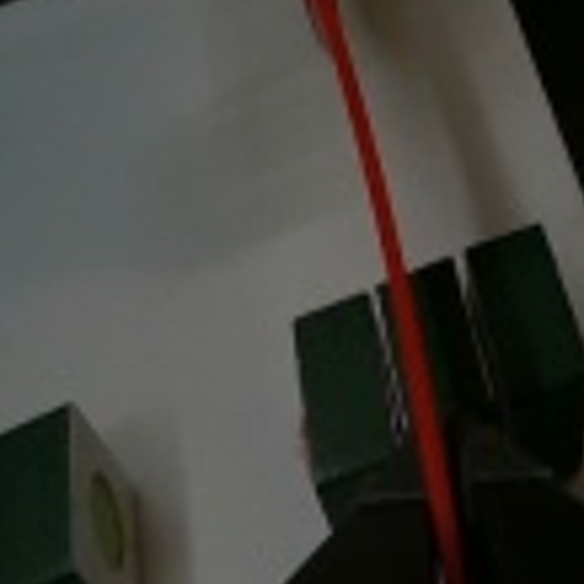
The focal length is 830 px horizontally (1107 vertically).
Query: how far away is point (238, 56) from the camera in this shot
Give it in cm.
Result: 29.7 centimeters
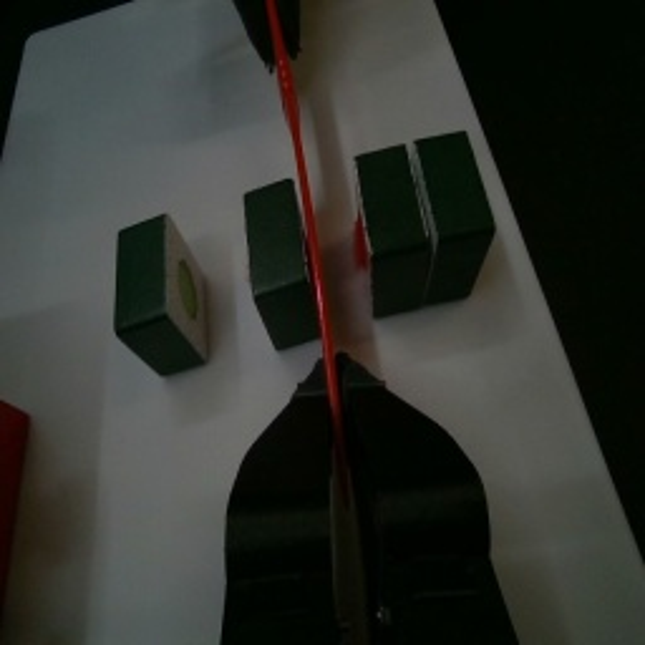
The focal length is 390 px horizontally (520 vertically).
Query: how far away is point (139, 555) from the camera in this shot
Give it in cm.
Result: 13.4 centimeters
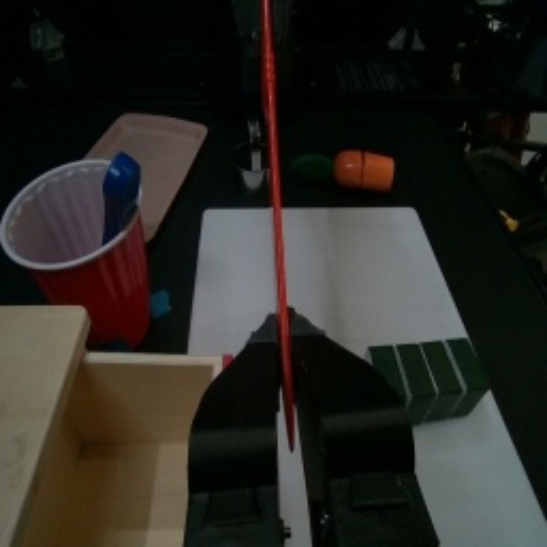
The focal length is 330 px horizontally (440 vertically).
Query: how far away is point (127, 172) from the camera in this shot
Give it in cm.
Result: 22.8 centimeters
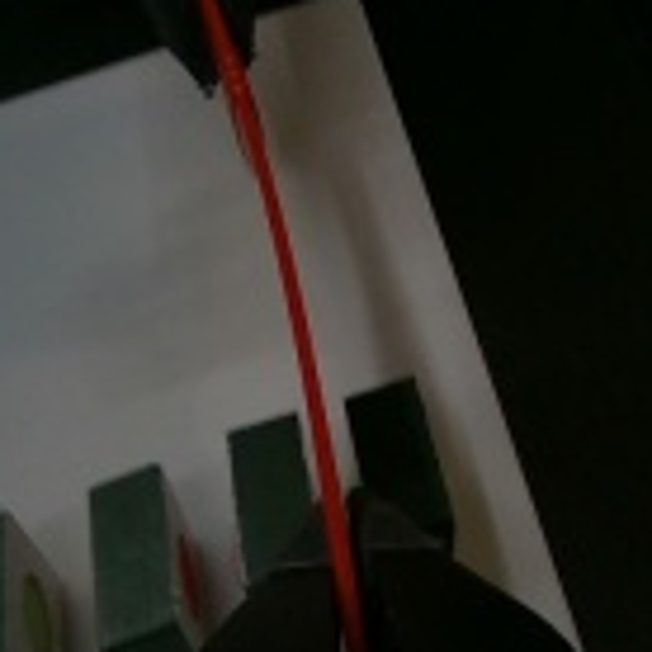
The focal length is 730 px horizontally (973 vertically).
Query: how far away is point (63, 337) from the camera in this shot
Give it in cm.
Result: 24.9 centimeters
